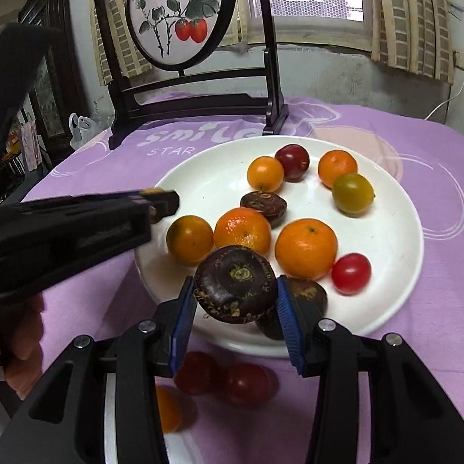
1. To hold on to the white plate near <403, 294> for as long as possible while panning, which way should the camera go, right or left?
right
2. Sweeping your gaze down the frame from its upper edge, which would you notice first, the dark brown fruit near <234, 283> or the orange fruit near <167, 410>?
the dark brown fruit
